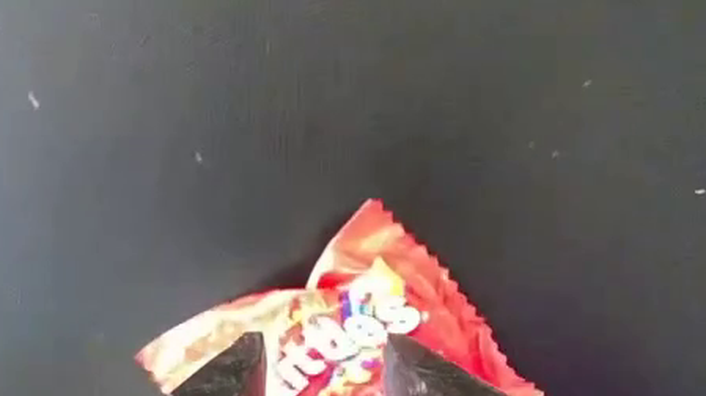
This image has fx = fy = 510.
- distance from camera to the red candy packet at (382, 291): 12 centimetres
- required lateral move for the red candy packet at (382, 291): Right
